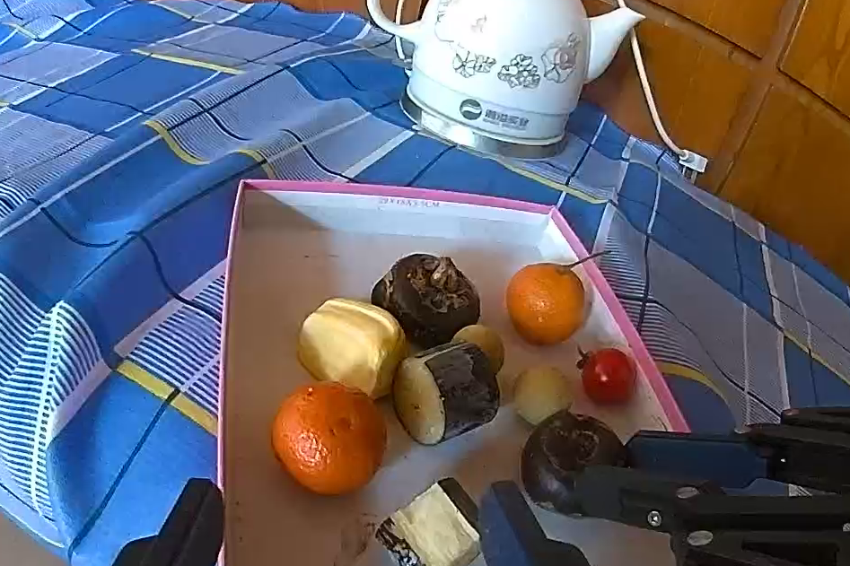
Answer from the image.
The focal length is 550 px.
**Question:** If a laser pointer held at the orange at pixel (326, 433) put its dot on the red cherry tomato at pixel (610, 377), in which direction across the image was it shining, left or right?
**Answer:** right

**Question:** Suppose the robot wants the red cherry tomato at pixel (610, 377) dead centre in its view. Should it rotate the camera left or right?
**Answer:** right

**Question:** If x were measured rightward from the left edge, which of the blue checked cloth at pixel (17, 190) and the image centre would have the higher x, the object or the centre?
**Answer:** the centre

